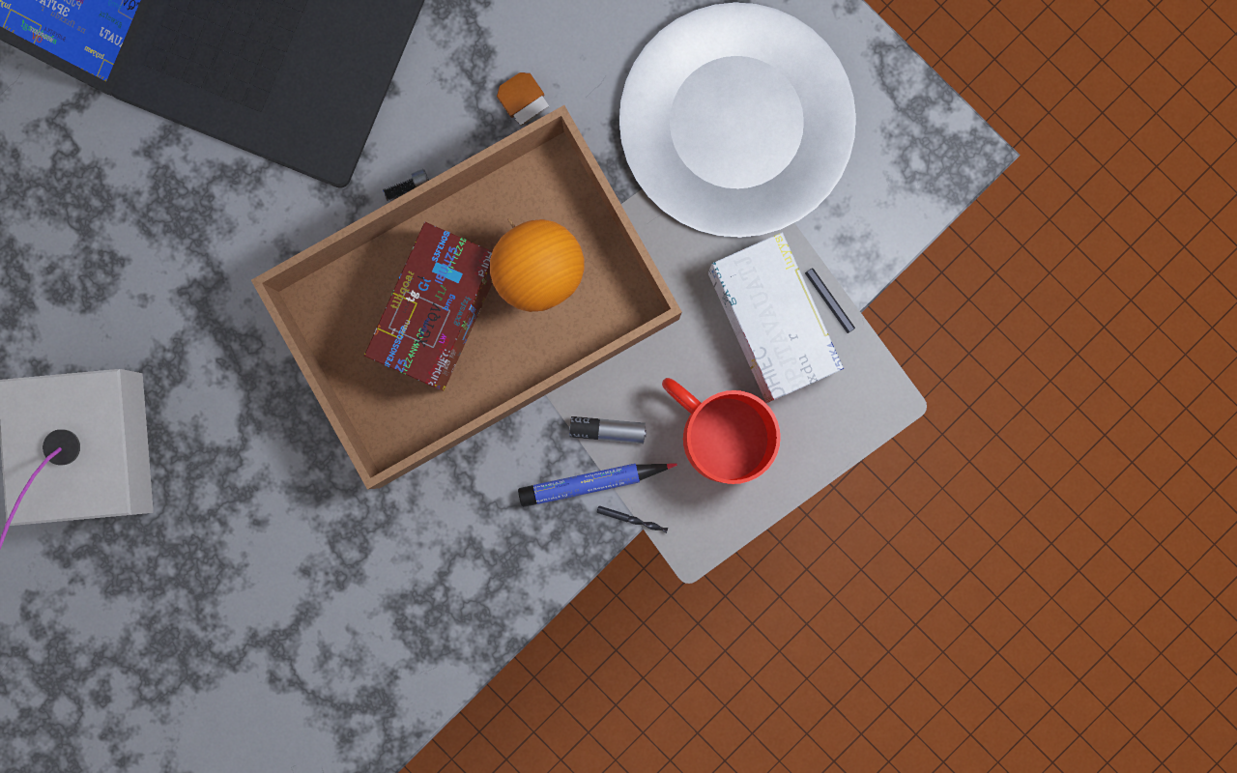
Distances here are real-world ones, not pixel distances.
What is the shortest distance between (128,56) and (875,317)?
124.9 centimetres

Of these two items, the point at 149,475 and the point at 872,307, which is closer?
the point at 149,475

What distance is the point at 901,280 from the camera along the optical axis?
2481 mm

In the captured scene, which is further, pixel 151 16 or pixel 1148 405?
pixel 1148 405

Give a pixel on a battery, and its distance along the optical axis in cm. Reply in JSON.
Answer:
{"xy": [607, 430], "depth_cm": 151.0}

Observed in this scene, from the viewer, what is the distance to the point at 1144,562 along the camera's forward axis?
246.2 cm

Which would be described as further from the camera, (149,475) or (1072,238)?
(1072,238)

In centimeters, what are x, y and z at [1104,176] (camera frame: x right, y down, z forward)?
(69.0, -29.9, 248.8)

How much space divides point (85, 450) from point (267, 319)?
7.58 inches

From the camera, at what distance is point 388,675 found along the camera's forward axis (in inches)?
59.84

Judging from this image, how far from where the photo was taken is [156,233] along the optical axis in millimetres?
1538

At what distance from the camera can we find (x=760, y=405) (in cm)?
145.3

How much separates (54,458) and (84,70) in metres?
0.335

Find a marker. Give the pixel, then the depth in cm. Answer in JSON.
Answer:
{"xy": [589, 483], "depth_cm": 150.9}

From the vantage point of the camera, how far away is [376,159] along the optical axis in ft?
5.056

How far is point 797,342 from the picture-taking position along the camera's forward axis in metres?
1.456

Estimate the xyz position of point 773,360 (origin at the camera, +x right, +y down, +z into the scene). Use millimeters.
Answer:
(129, -21, 1455)

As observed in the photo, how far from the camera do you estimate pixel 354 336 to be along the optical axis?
5.018ft

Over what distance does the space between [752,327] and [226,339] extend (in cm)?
46.1
